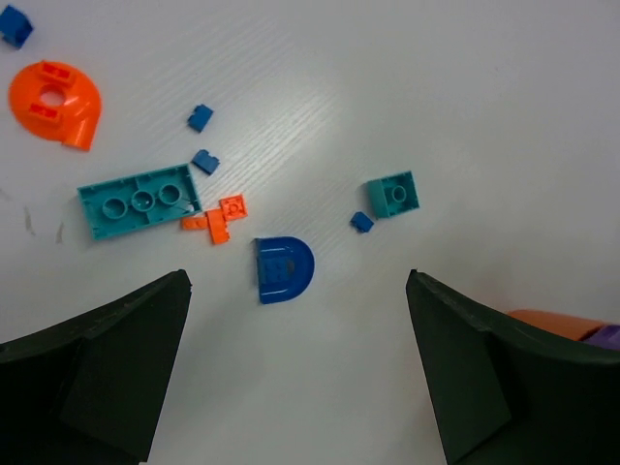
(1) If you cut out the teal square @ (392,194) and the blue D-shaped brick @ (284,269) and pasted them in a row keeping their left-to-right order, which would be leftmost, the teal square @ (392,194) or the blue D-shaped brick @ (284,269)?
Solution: the blue D-shaped brick
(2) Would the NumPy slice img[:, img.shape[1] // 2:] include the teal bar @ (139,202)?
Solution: no
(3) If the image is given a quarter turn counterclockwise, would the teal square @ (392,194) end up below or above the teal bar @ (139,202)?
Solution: above
